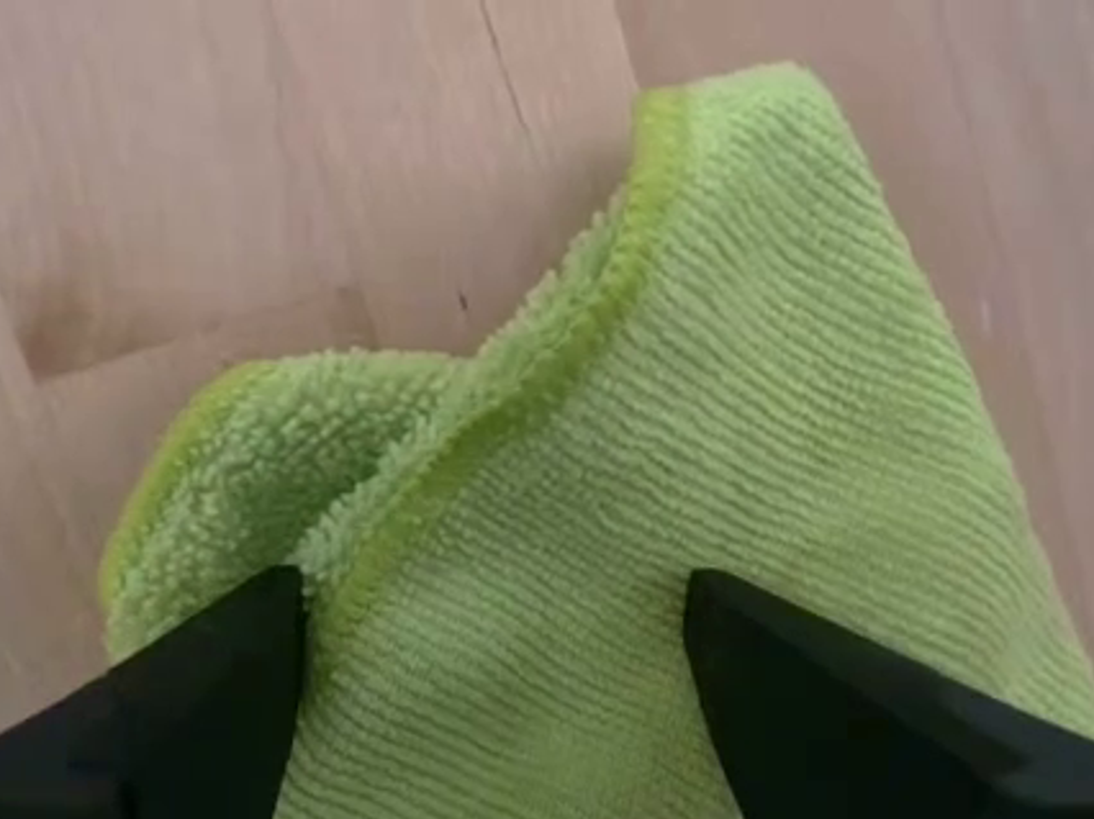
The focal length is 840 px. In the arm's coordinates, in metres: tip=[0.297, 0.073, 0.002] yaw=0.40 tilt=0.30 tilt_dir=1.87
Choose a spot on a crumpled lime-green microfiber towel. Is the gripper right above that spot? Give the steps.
Crumpled lime-green microfiber towel: pixel (645, 591)
Where the gripper would land: (517, 605)
Error right in the picture ~ 0.016 m
Error up in the picture ~ 0.002 m
Picture right, in the arm's axes = (cos(yaw), sin(yaw)) = (cos(0.40), sin(0.40)) = (0.921, 0.389)
Picture up, in the arm's axes = (-sin(yaw), cos(yaw)) = (-0.389, 0.921)
Move = error right * picture right + error up * picture up = 0.016 * (0.921, 0.389) + 0.002 * (-0.389, 0.921) = (0.014, 0.008) m
New position = tip + move = (0.297, 0.073) + (0.014, 0.008) = (0.311, 0.081) m
Distance to move = sqrt(0.014**2 + 0.008**2) = 0.016 m
Lined up (within 0.02 m)? 0.016 < 0.02, so yes
